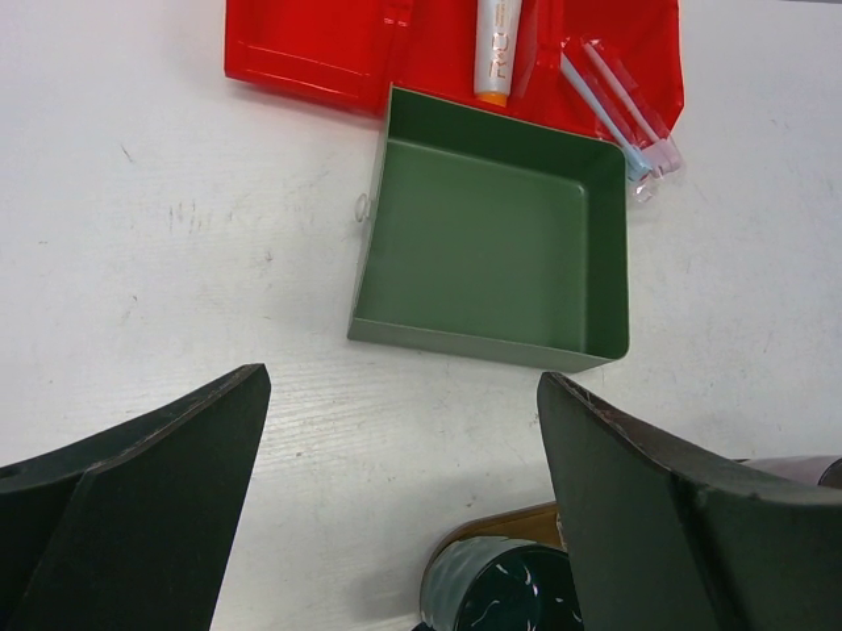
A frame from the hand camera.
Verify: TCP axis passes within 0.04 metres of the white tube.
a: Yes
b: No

b

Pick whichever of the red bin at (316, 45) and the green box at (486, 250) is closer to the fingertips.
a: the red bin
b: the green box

b

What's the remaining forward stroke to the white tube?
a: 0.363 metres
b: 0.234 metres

a

